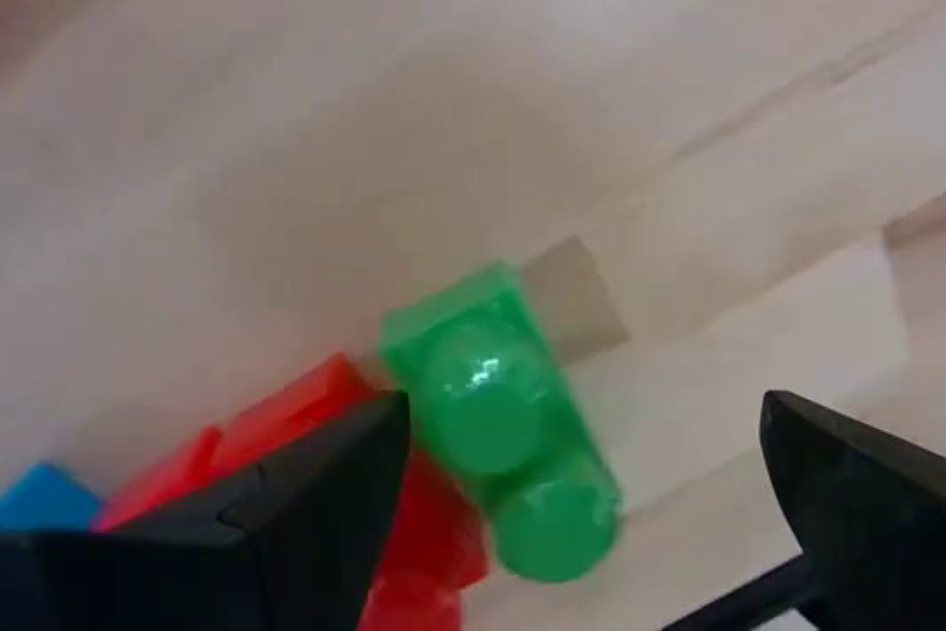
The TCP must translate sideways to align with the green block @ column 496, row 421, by 18 millimetres left.
